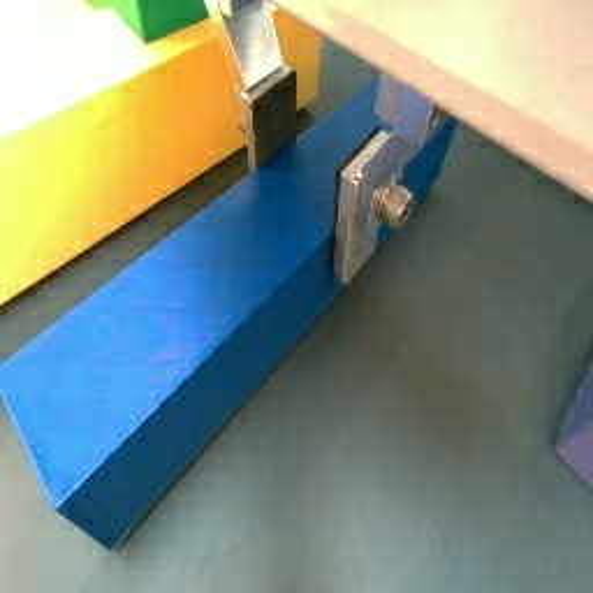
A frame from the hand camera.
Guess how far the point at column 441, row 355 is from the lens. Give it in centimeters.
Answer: 15.4 cm
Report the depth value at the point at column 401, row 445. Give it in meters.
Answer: 0.135 m
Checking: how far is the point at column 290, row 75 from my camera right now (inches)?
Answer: 5.3 in
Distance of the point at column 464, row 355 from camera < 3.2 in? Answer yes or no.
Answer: no
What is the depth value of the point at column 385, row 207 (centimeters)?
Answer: 11.0 cm
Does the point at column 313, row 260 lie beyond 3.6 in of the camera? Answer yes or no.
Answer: yes
